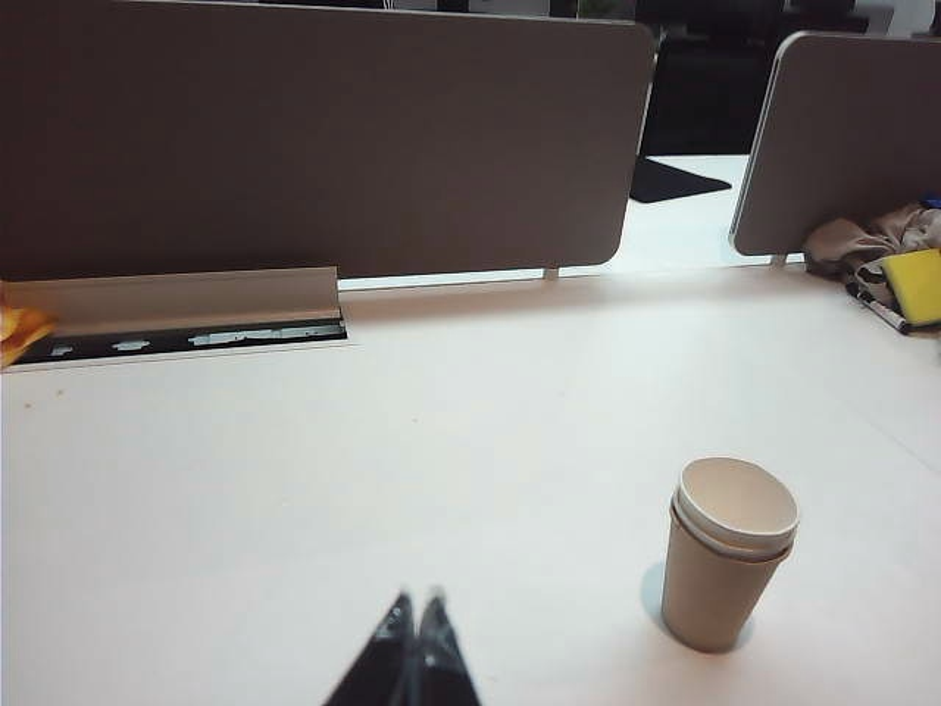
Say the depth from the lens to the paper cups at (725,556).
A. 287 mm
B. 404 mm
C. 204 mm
B
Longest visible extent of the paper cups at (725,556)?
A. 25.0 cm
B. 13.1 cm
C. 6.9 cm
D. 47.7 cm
B
